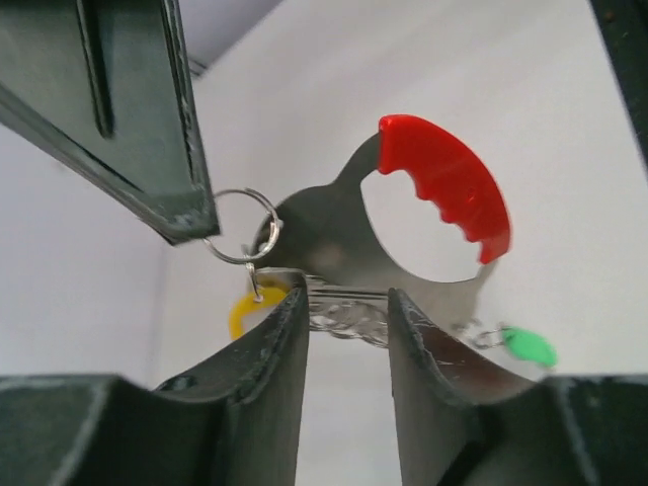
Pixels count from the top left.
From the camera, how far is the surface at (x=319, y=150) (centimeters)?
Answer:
The depth is 54.8 centimeters.
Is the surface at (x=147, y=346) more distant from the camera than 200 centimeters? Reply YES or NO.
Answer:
NO.
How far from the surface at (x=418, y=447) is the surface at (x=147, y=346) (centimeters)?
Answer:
71.9 centimeters or so.
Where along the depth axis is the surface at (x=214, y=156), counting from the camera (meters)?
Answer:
About 0.746 meters from the camera.
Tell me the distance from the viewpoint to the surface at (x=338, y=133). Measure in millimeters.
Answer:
529 millimeters.
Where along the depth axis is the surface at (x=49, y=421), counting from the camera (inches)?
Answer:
The surface at (x=49, y=421) sits about 1.3 inches away.
